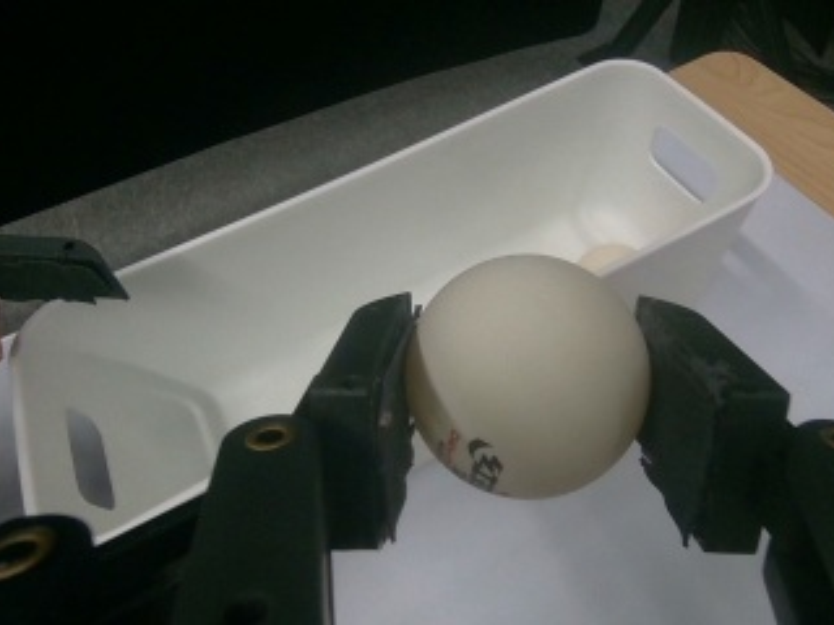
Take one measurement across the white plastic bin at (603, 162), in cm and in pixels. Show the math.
Physical size ≈ 28.0 cm
Edges: (20, 437), (746, 140)
Apparent size = √((746 - 20)² + (437 - 140)²) = 784 px
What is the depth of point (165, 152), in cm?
119.9
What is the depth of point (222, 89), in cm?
115.0
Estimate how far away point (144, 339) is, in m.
0.235
